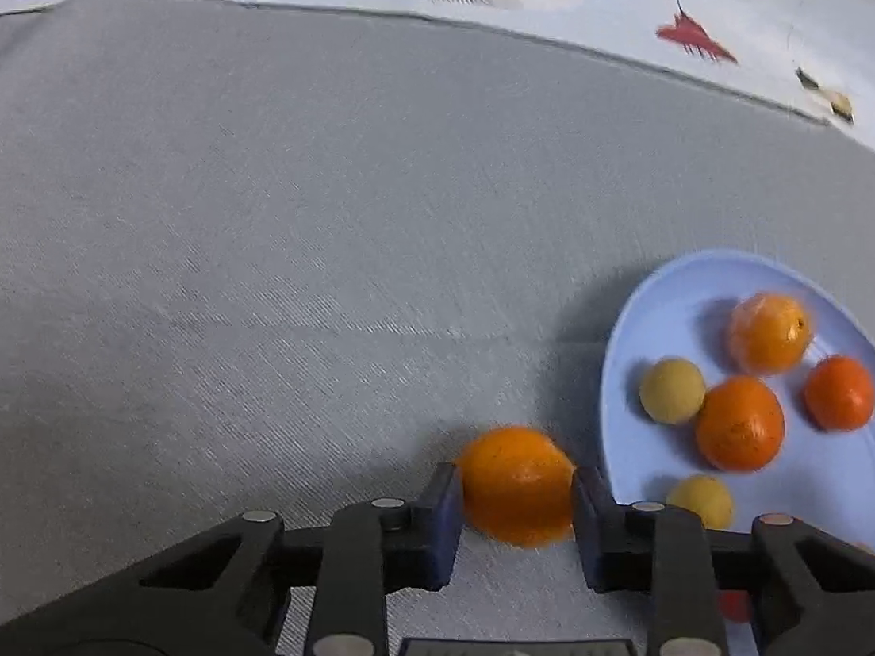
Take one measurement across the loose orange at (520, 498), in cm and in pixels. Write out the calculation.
Actual size ~ 3.3 cm
Endpoints: (508, 425), (529, 548)
Apparent size = sqrt((529 - 508)**2 + (548 - 425)**2) = 125 px
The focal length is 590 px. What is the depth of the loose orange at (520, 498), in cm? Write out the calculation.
Distance from the camera = focal length * actual size / apparent size = 590 * 3.3 / 125 = 15.6 cm
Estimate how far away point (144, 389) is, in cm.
17.2
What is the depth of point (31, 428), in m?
0.147
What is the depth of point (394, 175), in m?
0.253
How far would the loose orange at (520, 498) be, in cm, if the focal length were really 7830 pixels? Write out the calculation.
Distance from the camera = focal length * actual size / apparent size = 7830 * 3.3 / 125 = 206.7 cm
